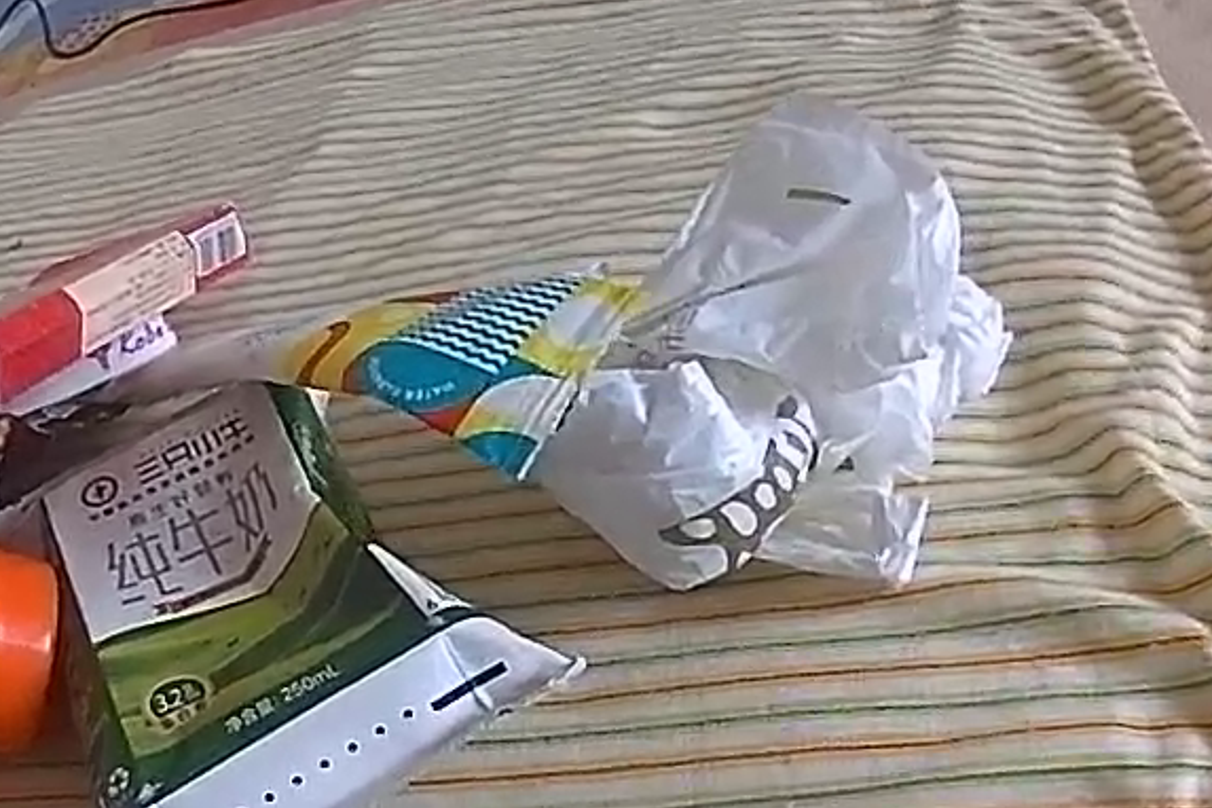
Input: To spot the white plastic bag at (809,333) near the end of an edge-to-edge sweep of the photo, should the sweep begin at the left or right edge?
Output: left
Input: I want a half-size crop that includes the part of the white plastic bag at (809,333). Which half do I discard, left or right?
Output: left
